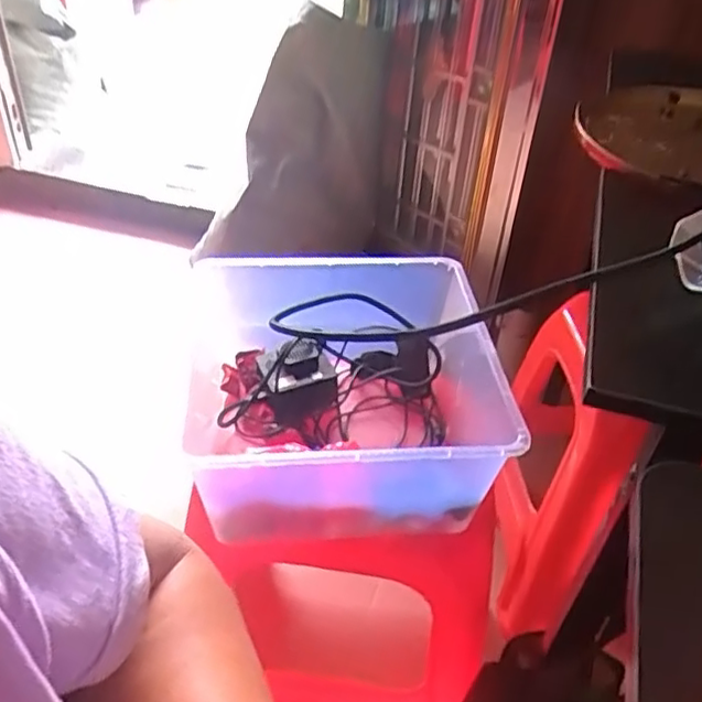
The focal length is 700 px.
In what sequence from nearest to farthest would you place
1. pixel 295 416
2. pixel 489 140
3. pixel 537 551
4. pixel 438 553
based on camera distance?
1. pixel 438 553
2. pixel 295 416
3. pixel 537 551
4. pixel 489 140

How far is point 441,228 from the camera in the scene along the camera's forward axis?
1.640 meters

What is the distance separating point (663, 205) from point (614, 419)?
1.078 ft

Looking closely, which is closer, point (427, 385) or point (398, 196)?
point (427, 385)

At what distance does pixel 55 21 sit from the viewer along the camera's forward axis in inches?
85.12

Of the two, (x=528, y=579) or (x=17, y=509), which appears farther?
(x=528, y=579)

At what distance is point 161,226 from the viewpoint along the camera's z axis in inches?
76.95

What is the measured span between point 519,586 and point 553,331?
0.407m

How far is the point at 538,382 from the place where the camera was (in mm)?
1177

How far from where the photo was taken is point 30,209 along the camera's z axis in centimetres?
200.6

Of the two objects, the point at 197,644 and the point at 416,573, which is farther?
the point at 416,573

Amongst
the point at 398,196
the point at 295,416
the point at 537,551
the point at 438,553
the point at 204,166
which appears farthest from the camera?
the point at 204,166

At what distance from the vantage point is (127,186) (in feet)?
7.569

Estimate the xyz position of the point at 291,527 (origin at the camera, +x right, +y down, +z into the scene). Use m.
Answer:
(-0.056, 0.165, 0.661)

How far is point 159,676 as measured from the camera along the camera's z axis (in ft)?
0.952

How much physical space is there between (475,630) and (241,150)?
48.33 inches

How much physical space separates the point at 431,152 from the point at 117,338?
3.461 ft

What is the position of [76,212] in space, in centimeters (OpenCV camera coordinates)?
(-76.8, -38.9, 197.8)

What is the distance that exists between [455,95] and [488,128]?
0.124m

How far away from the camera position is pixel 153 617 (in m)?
0.312

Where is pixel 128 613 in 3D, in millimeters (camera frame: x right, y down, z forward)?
(-86, 101, 272)

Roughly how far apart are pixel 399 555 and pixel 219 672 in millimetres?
437

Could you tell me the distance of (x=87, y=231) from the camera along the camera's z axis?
2.001 metres
